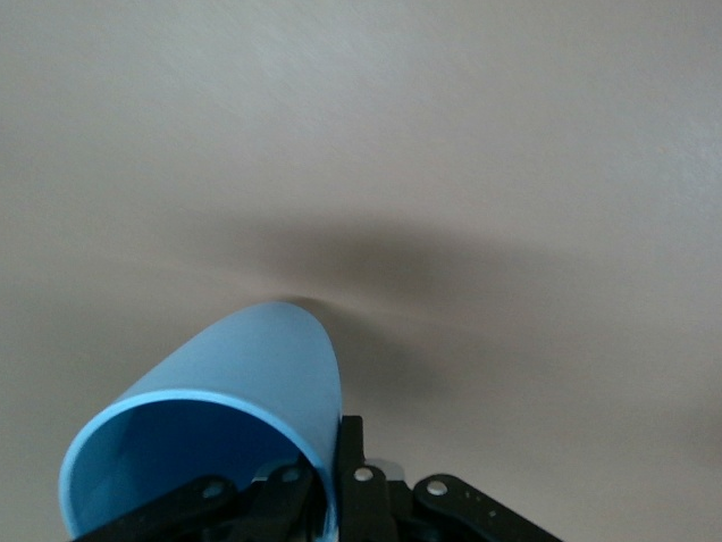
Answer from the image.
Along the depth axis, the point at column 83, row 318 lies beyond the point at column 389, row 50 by 1.4 inches.
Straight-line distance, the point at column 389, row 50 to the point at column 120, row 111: 5.4 inches.
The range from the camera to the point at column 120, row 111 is 8.6 inches.
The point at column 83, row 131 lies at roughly 8.7 inches from the camera.
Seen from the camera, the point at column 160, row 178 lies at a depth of 9.0 inches.
